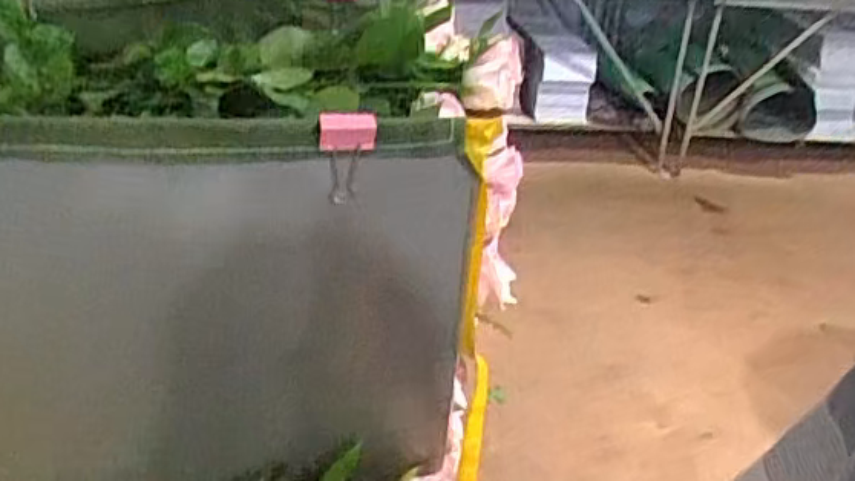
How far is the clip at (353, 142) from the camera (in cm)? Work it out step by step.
Edge pixels: (343, 112), (343, 203)
Actual span ≈ 5.5 cm
Span in the image = 203 - 112 = 91 px
Focal length ≈ 870 px
Depth = focal length * actual span / span in the image = 870 * 5.5 / 91 = 52.6 cm
